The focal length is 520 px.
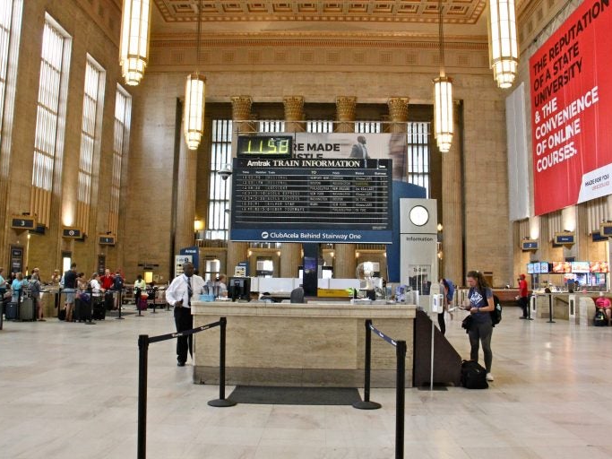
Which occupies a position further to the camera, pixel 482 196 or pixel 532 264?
pixel 482 196

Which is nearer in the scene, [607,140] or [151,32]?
[607,140]

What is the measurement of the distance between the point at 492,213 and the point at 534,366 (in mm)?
23446

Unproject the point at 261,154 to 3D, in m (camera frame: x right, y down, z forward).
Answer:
(-0.75, -1.26, 8.69)

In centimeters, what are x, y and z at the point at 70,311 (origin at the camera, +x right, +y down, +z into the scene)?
(-691, 241, 1515)

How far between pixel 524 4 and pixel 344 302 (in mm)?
26605

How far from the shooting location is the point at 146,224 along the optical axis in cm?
3071

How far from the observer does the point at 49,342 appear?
10.2 meters

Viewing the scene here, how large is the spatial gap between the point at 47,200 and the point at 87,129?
5451 mm

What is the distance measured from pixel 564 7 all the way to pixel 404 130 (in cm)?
957

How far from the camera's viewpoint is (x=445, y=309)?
933cm

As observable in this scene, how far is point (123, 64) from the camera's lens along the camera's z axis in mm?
11333

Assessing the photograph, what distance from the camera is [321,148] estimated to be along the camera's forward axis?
9.78m

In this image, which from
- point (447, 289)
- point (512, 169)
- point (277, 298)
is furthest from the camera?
point (512, 169)

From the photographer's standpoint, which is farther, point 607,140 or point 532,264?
point 532,264

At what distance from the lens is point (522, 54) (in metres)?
28.6

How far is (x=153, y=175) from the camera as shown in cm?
3091

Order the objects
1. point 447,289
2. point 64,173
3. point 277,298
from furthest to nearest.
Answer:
point 64,173
point 447,289
point 277,298

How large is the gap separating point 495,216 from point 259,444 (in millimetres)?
28594

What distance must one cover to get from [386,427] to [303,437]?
81 cm

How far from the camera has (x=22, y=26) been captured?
772 inches

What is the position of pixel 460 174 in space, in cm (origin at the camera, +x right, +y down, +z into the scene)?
(924, -330, 3096)

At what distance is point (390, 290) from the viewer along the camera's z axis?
8.67 m
